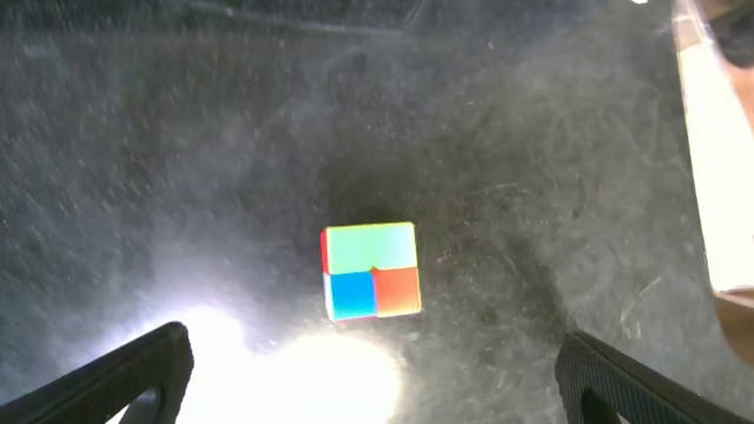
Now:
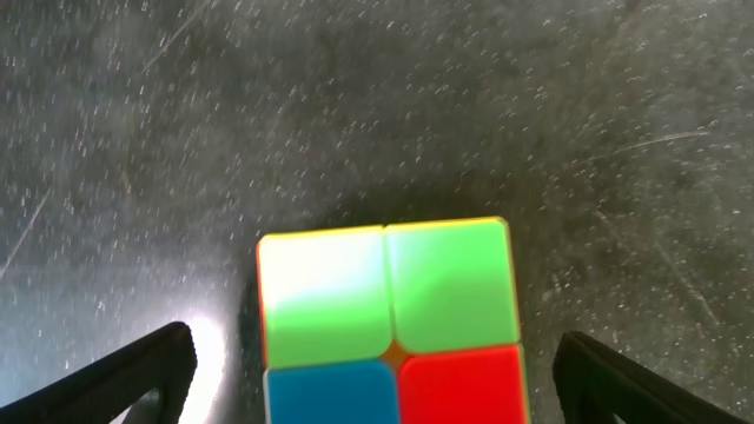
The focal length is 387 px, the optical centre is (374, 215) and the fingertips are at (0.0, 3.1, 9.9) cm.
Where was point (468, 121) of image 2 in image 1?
[404, 176]
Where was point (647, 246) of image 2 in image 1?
[487, 238]
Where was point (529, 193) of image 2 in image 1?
[432, 212]
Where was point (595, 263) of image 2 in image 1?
[463, 245]
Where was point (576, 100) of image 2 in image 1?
[457, 167]
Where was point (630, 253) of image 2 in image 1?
[479, 241]
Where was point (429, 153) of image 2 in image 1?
[386, 191]
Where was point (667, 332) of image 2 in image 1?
[495, 277]
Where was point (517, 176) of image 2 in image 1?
[427, 203]
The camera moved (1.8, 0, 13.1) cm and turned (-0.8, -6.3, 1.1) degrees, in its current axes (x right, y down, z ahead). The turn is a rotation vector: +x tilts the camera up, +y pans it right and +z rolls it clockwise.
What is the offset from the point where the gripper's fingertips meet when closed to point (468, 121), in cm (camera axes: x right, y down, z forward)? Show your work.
Match in image 1: (404, 176)
Lens distortion: small
Corrected for the turn = (404, 176) rotated by (0.8, 6.3, -1.1) degrees = (447, 169)
Disparity in y = 169 - 121 = 48 px
Pixels from centre = 169 - 215 = -46 px
Depth = (focal length · move down - pixels from centre · move ahead) / disparity = (387 · 0 - (-46) · 13.1) / 48 = (0 - (-602.6)) / 48 = 602.6 / 48 = 12.6 cm
Right of the camera = (x - centre x) · depth / focal length = (468 - 374) · 12.6 / 387 = 3.1 cm
Down from the camera = (y - centre y) · depth / focal length = (121 - 215) · 12.6 / 387 = -3.1 cm
Offset = (right, down, depth) - fingertips = (3.1, -3.1, 12.6) - (0.0, 3.1, 9.9) = (3.1, -6.2, 2.7) cm
If I closed now, would that point be between the fingertips? no
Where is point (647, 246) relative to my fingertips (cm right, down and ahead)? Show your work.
Match in image 1: (487, 238)
Lens distortion: small
Corrected for the turn = (487, 238) rotated by (0.8, 6.3, -1.1) degrees = (535, 231)
Disparity in x = 535 - 647 = -112 px
Pixels from centre = 535 - 374 = 161 px
Depth = (focal length · move right - pixels from centre · move ahead) / disparity = (387 · 1.8 - 161 · 13.1) / (-112) = (696.6 - 2109.1) / (-112) = -1412.5 / (-112) = 12.6 cm
Right of the camera = (x - centre x) · depth / focal length = (647 - 374) · 12.6 / 387 = 8.9 cm
Down from the camera = (y - centre y) · depth / focal length = (246 - 215) · 12.6 / 387 = 1.0 cm
Offset = (right, down, depth) - fingertips = (8.9, 1.0, 12.6) - (0.0, 3.1, 9.9) = (8.9, -2.1, 2.7) cm
If I closed now, would that point be between the fingertips? no
